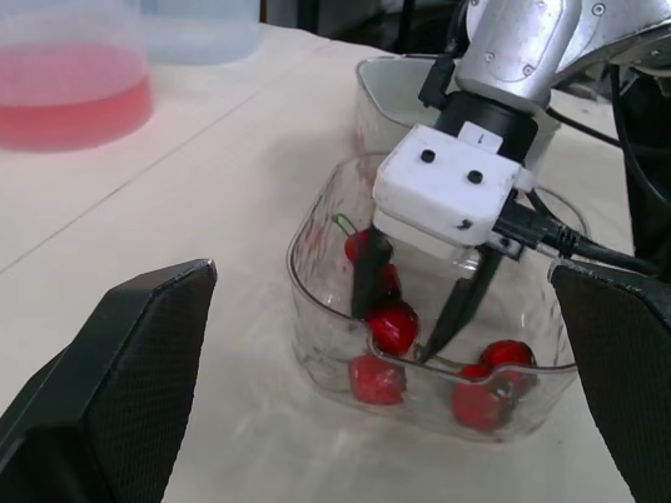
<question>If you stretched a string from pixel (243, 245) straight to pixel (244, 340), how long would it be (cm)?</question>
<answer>8.5 cm</answer>
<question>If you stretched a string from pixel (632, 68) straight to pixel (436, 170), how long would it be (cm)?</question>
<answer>14.2 cm</answer>
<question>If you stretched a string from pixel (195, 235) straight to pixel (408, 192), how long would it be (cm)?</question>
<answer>22.0 cm</answer>
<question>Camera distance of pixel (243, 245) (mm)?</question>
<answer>348 mm</answer>
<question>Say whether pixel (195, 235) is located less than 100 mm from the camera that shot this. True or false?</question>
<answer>false</answer>
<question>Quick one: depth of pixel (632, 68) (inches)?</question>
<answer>9.5 in</answer>
